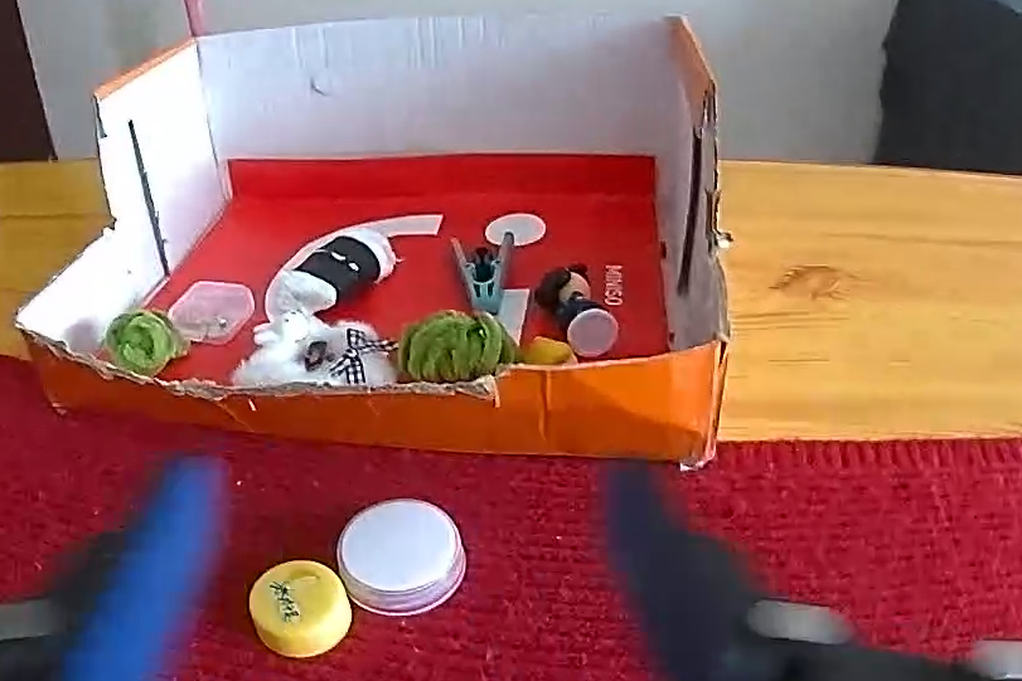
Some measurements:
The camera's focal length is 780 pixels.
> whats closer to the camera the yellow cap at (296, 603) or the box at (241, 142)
the yellow cap
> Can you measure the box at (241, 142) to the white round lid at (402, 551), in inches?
11.9 in
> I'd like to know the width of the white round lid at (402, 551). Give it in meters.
0.038 m
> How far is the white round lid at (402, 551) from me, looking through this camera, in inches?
9.0 in
